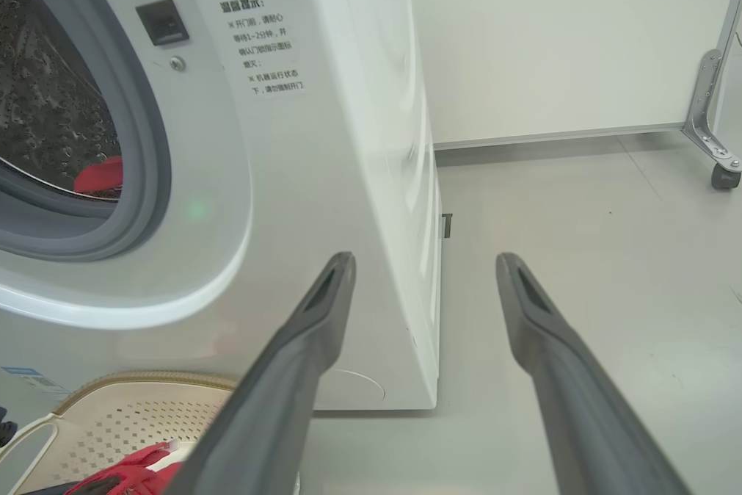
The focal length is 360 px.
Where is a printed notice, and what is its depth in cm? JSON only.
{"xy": [256, 26], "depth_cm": 17.1}
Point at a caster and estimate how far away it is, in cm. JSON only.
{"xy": [726, 178], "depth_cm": 65.7}
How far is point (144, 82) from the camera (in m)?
0.21
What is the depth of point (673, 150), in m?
0.81
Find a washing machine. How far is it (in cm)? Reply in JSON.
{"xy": [188, 130], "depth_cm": 22.6}
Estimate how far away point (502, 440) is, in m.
0.41
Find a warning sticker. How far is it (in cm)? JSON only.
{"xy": [28, 374], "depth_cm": 44.6}
